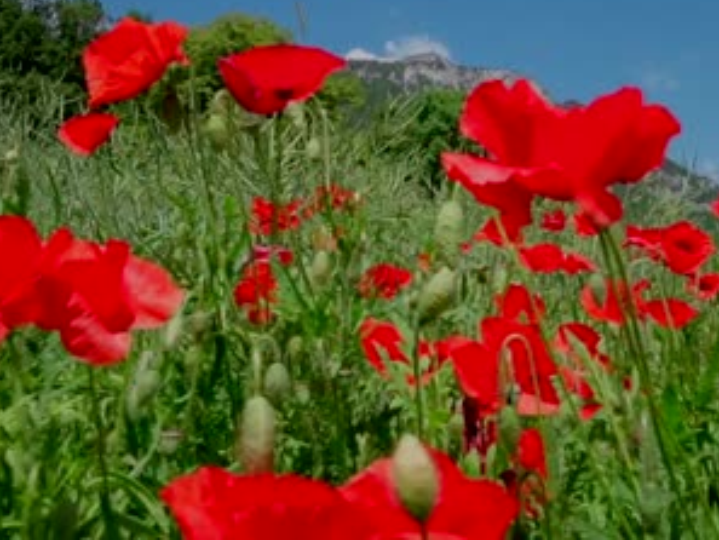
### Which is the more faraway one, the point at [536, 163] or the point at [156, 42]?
the point at [156, 42]

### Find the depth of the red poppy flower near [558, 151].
about 51.9 cm

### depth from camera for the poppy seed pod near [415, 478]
about 48.2 cm

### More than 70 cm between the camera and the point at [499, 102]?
no

